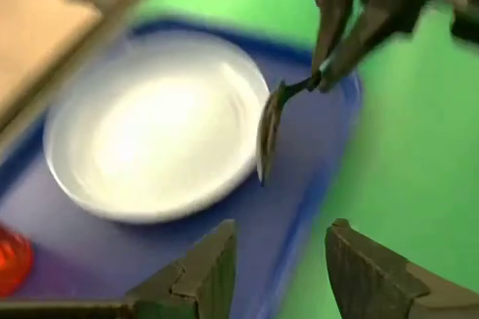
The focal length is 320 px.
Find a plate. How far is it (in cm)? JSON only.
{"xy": [152, 121], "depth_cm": 38.5}
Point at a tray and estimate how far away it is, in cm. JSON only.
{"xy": [98, 254], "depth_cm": 32.2}
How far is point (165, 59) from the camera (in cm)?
41.7
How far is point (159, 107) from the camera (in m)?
0.39
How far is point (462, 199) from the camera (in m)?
0.32
